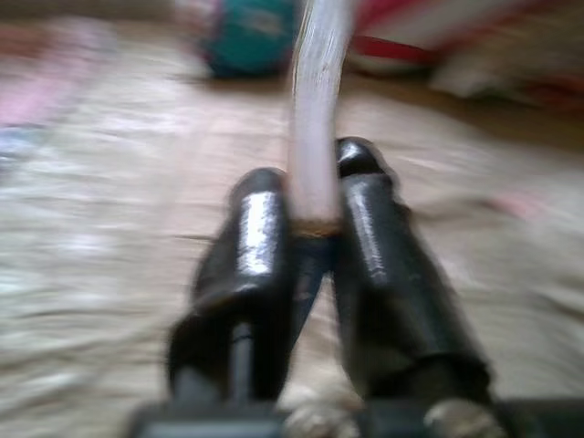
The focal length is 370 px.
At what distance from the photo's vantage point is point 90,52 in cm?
98.9

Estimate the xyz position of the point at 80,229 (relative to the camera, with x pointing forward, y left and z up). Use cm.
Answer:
(57.5, 33.1, -2.0)

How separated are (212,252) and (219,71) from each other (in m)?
0.96

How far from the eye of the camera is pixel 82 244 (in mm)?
554

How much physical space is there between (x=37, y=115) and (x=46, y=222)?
0.36 metres

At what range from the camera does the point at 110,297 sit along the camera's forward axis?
48.6cm

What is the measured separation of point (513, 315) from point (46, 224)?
27.41 inches

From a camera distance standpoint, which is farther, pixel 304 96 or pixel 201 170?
pixel 201 170

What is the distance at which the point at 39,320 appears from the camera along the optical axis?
460mm

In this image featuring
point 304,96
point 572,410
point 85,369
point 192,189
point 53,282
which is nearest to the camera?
point 572,410

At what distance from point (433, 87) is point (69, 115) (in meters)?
0.87

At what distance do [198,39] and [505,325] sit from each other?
0.88 metres

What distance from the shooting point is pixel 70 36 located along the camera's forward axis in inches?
40.32

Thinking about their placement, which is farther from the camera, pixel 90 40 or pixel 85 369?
pixel 90 40

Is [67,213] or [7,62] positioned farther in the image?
[7,62]

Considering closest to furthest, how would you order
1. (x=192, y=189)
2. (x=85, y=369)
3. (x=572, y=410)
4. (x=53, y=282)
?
(x=572, y=410) → (x=85, y=369) → (x=53, y=282) → (x=192, y=189)

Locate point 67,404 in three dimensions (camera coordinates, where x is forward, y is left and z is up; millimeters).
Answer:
(390, 239, -203)

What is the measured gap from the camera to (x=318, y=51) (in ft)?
0.28

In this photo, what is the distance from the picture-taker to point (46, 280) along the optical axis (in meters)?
0.51

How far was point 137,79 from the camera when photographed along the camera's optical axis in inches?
36.97

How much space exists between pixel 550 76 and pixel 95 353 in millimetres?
1014

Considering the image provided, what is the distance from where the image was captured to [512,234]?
1.632 ft

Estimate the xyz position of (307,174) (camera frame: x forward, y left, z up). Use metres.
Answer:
(0.073, -0.004, 0.008)
